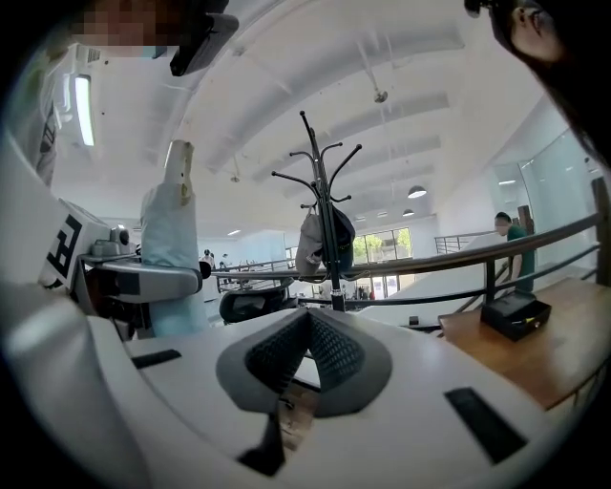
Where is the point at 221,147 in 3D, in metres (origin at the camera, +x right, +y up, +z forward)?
(-2.003, 2.169, 2.691)

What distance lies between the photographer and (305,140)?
3035mm

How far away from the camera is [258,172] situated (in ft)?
12.525

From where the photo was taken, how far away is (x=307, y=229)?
1.839 ft

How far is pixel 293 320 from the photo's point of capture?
8.8 centimetres

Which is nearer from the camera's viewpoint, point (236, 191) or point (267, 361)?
point (267, 361)

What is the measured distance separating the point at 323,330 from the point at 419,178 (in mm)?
6101

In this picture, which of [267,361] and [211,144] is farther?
[211,144]

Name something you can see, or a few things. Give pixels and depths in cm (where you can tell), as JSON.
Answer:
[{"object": "black coat stand", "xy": [326, 220], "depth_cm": 53.5}, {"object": "grey cap", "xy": [319, 238], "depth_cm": 54.6}, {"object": "curved railing", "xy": [457, 263]}, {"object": "black box", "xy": [516, 313]}, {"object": "wooden table", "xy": [535, 358]}, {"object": "umbrella", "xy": [171, 230]}]

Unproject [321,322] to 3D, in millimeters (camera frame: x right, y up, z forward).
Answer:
(9, -55, 90)

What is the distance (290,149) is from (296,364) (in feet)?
13.060

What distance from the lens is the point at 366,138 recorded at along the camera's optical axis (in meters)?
3.014

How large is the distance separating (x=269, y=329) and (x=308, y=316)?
0.035 metres

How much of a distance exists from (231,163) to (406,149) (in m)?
4.758

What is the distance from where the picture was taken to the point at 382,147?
127.15 inches

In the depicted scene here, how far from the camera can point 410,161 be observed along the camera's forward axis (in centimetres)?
354.3

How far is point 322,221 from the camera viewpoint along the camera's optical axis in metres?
0.538

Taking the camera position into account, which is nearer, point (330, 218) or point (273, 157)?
point (330, 218)
